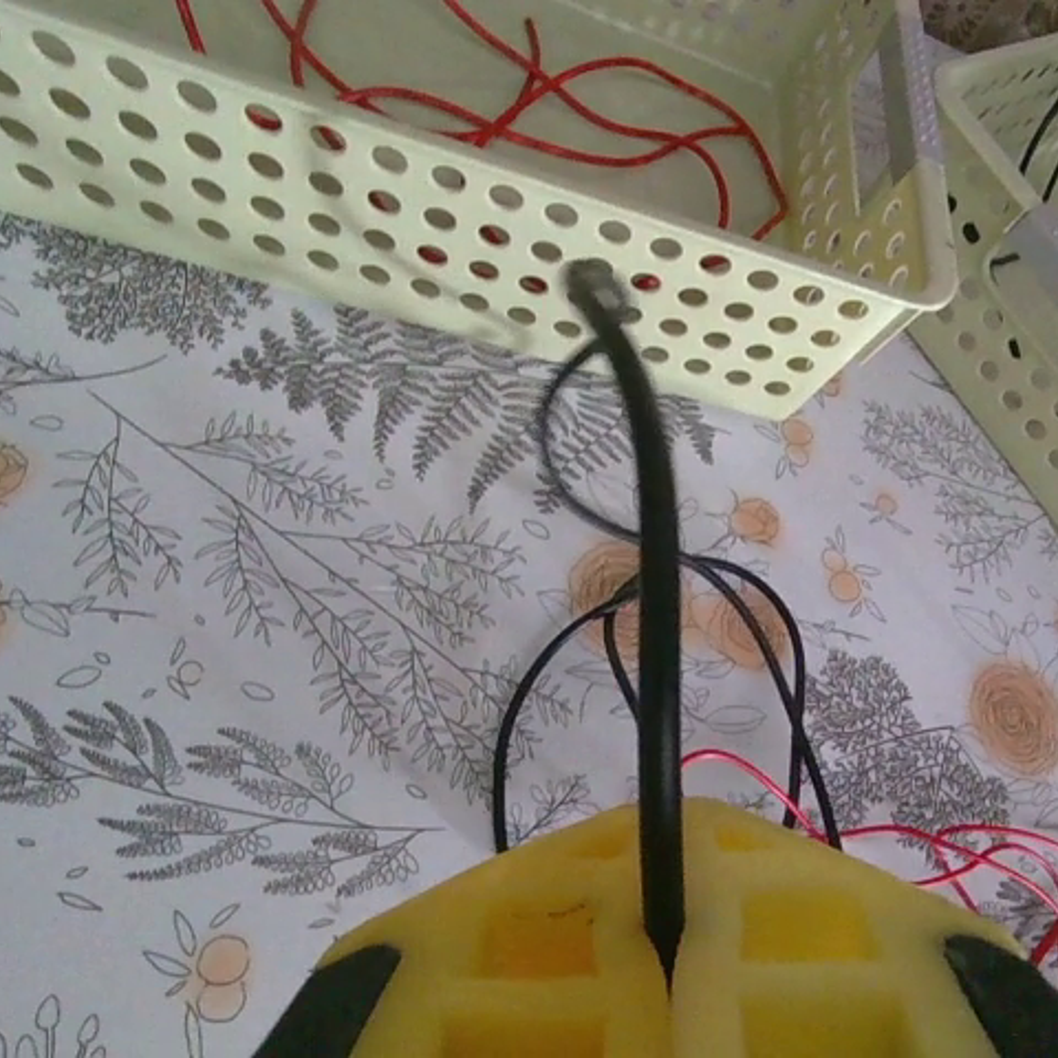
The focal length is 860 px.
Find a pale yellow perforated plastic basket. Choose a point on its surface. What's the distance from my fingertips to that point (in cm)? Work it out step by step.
Where the fingertips would meet: pixel (672, 844), depth ≈ 9.4 cm
Pale yellow perforated plastic basket: pixel (87, 122), depth ≈ 20.7 cm
Ahead = object depth − fingertip depth = 20.7 − 9.4 = 11.3 cm
Right of the fingertips ≈ -14.0 cm
Down from the fingertips ≈ -13.4 cm
Straight-line distance = √(ahead² + right² + down²) = √(11.3² + (-14.0)² + (-13.4)²) = 22.4 cm
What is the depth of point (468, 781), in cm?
22.7
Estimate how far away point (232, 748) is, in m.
0.210
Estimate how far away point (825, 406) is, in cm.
33.1
